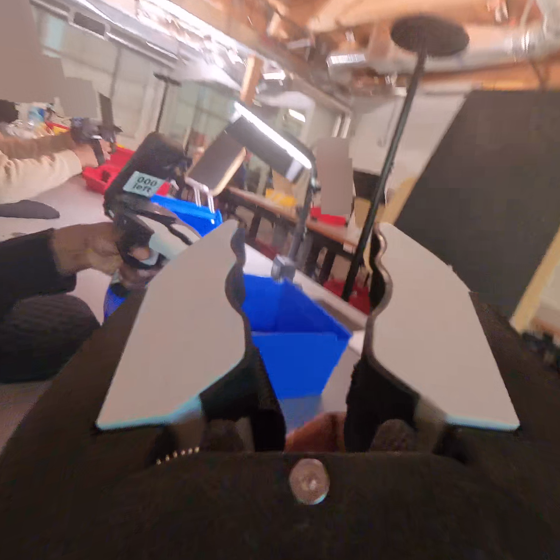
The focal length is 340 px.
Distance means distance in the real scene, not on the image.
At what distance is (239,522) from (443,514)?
0.091 ft

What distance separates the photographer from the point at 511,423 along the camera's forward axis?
61mm

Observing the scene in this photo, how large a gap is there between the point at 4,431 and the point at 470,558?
1.316 ft

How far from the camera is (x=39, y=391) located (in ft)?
1.266

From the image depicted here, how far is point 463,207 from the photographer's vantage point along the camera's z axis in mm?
609

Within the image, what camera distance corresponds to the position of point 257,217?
12.360 feet

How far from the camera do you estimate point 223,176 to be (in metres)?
1.331

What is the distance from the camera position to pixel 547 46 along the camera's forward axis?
243.3cm

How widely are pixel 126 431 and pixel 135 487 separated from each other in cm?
1.3

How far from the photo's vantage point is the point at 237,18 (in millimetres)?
4662

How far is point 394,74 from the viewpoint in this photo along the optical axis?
4194 millimetres

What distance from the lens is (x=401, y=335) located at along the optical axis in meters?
0.078

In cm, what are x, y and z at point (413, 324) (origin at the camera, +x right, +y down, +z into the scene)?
(3.2, 1.0, 8.1)

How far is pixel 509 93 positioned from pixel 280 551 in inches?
32.63

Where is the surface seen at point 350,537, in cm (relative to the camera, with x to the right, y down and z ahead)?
(1.0, 3.3, 4.8)

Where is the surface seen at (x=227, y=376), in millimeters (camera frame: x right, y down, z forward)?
(-10, 19, 73)
